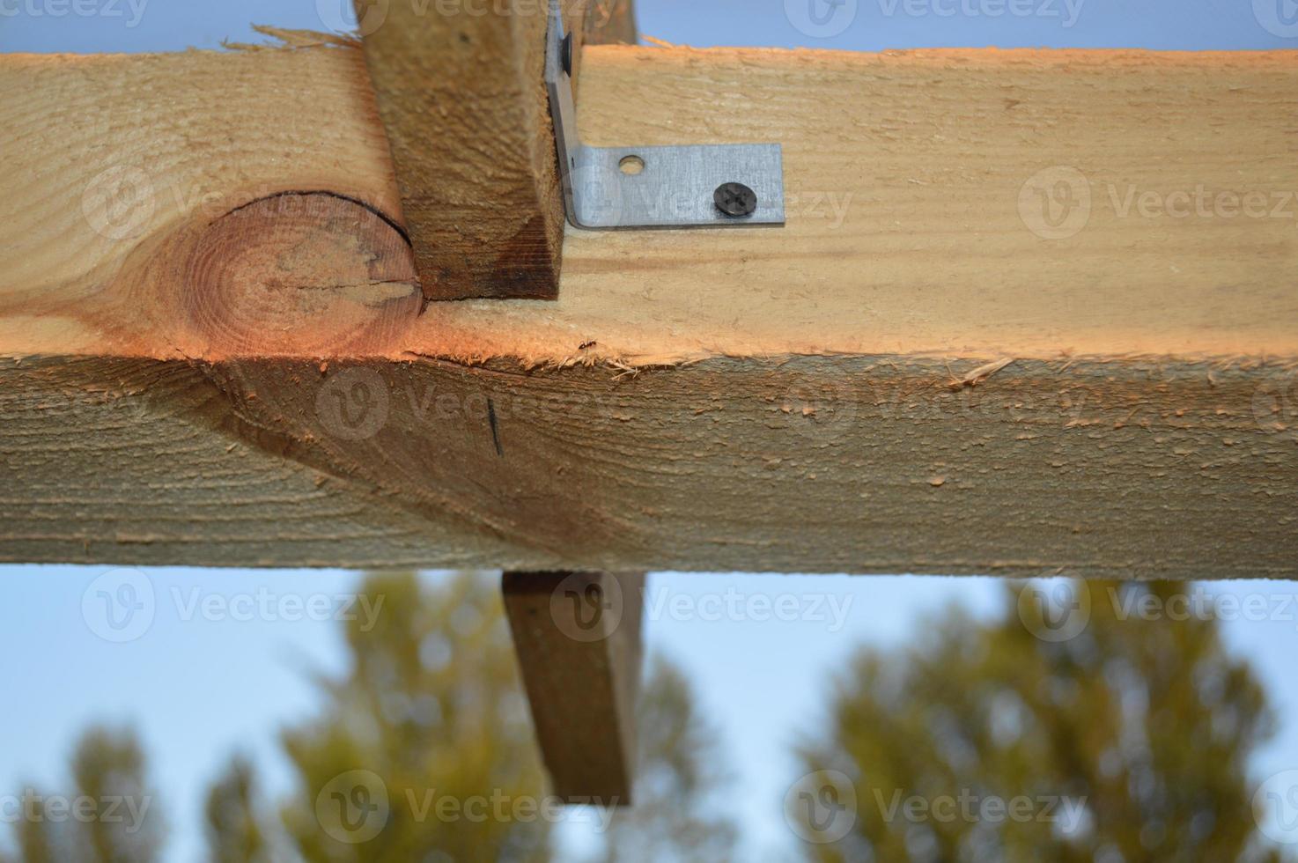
Taking its longest dimension, the wood knot measures about 5.5 cm.
The z-distance from the camera to the wood knot is 33.5 cm.
